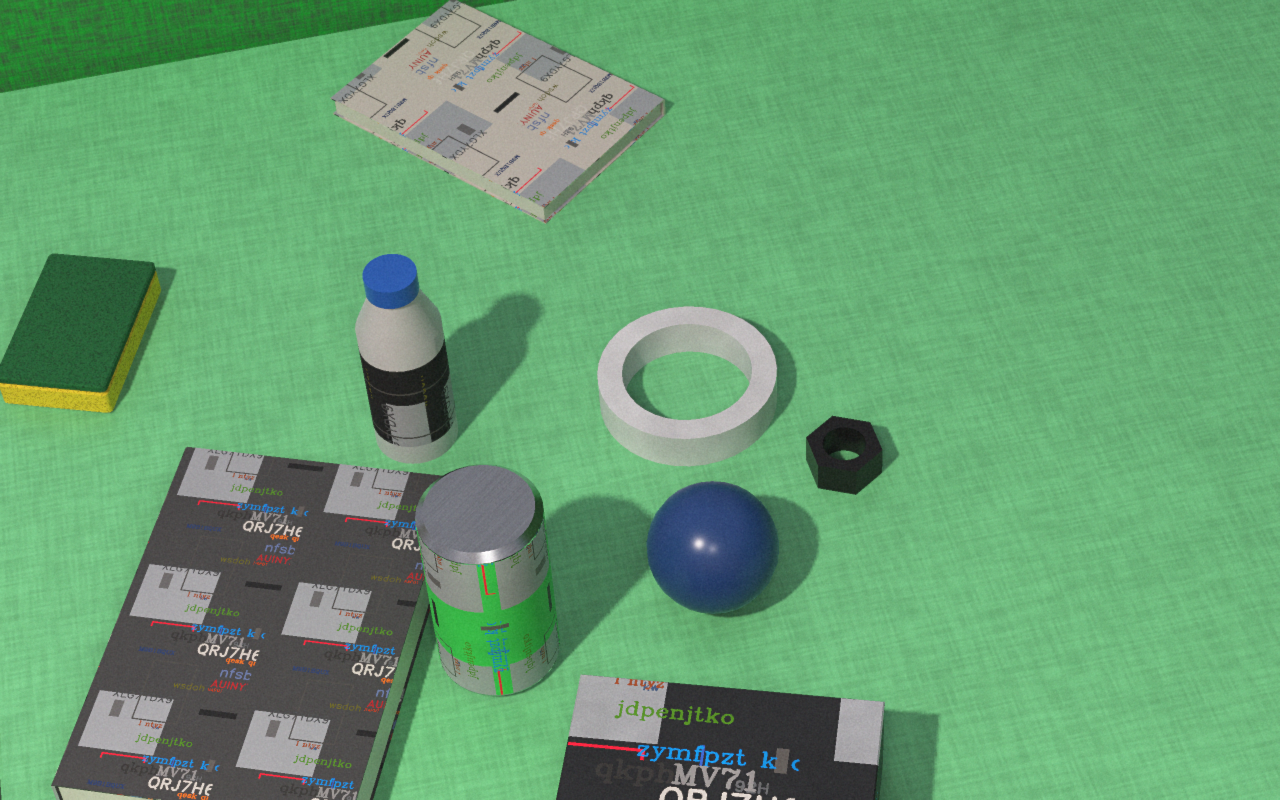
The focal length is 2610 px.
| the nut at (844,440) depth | 1.50 metres |
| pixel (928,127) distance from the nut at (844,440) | 0.28 metres |
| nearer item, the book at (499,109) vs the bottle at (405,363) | the bottle |
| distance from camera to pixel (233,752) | 1.35 metres |
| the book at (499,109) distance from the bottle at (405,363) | 0.30 metres |
